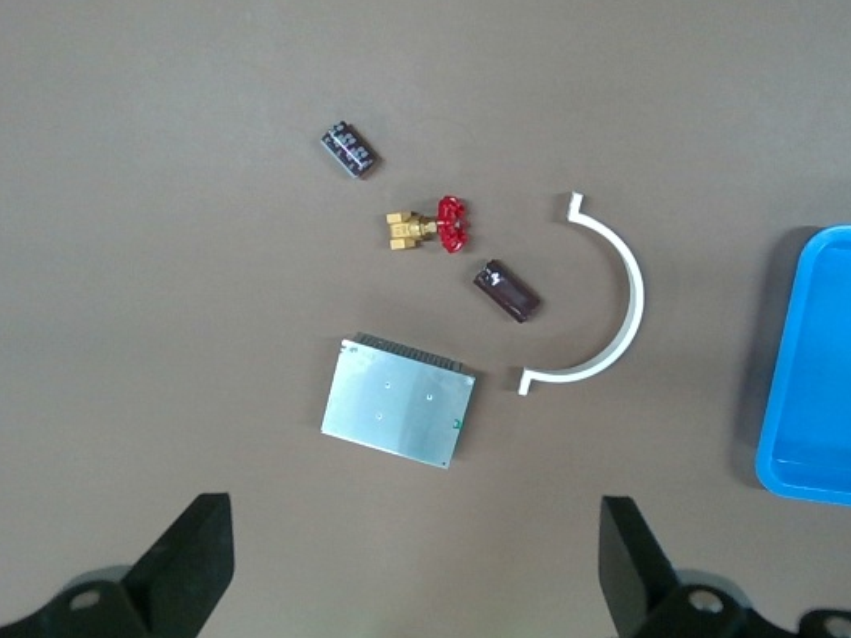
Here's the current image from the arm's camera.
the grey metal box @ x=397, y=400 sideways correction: 0.045 m left
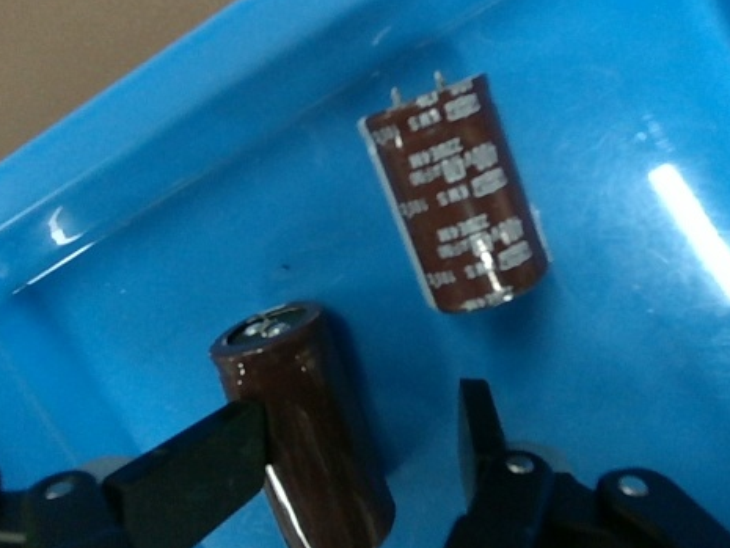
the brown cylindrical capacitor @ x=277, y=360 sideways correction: 0.018 m left
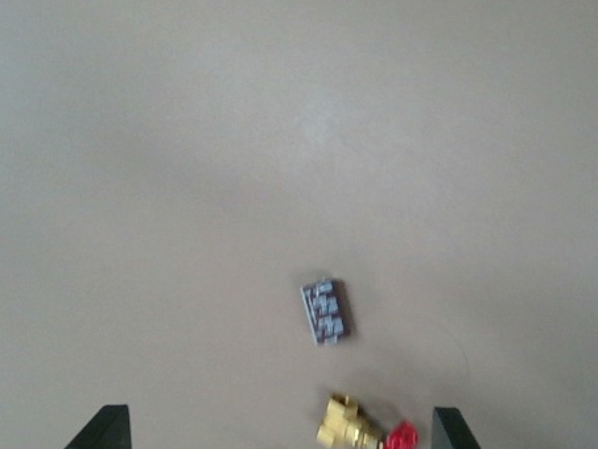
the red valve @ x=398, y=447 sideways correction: 0.071 m right
